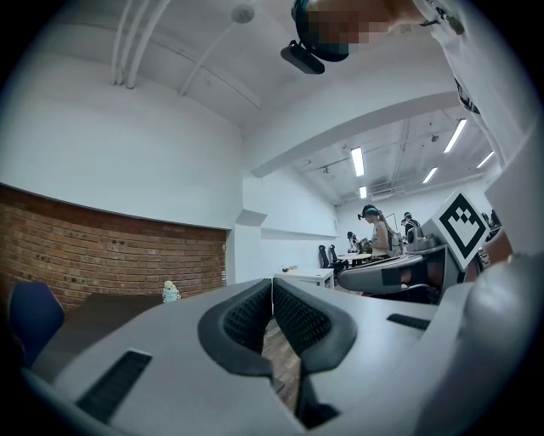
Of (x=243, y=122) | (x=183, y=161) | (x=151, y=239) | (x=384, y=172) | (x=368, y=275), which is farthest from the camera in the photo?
(x=384, y=172)

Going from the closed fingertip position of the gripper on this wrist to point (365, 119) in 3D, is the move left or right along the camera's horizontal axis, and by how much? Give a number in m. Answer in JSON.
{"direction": "right", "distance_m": 0.929}

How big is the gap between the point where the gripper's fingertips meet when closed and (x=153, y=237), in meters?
1.542

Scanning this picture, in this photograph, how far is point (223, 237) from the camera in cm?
169.2

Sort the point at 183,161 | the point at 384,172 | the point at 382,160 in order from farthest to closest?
1. the point at 384,172
2. the point at 382,160
3. the point at 183,161

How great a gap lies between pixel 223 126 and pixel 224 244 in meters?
1.939

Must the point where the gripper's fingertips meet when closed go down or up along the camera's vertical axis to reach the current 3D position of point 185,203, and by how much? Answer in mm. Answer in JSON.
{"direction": "up", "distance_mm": 186}

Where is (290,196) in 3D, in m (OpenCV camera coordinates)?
(0.451, -0.457, 3.063)

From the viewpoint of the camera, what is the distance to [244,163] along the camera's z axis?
194.9 centimetres

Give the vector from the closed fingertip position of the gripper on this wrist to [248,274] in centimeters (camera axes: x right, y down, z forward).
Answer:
(-30.7, 72.4, 147.9)

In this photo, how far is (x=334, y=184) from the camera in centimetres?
432.8

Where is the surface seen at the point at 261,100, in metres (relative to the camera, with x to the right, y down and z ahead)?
(-0.182, -2.059, 1.874)

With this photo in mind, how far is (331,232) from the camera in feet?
16.174

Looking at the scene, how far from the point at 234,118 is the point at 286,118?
3.452 feet

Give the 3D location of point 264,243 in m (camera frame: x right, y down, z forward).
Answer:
(-0.118, 0.487, 2.220)

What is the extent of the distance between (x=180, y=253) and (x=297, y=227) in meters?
2.372

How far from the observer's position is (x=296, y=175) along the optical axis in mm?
3621

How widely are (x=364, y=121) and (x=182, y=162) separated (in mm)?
2032

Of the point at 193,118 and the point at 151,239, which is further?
the point at 193,118

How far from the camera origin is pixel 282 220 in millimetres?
2620

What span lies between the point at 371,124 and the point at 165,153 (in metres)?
2.252

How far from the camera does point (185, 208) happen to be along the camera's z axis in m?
1.249

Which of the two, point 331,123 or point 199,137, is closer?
point 331,123

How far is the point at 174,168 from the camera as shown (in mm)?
1210

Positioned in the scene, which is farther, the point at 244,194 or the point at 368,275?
the point at 244,194

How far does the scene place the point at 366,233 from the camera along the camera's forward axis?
16.131ft

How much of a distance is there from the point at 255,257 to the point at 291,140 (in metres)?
1.594
